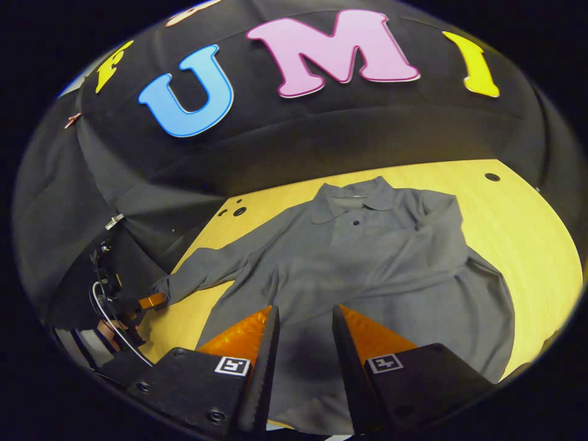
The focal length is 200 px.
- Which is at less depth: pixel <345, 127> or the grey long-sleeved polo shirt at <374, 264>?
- The grey long-sleeved polo shirt at <374, 264>.
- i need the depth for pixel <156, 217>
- 65.2 centimeters.
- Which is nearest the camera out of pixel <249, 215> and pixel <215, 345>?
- Pixel <215, 345>.
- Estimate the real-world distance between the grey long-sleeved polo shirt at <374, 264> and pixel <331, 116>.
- 41.4 centimeters.
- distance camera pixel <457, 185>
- 39.2 centimeters.
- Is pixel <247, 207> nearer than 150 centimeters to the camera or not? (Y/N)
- Y.
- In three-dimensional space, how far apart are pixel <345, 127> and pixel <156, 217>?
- 76.5 centimeters.
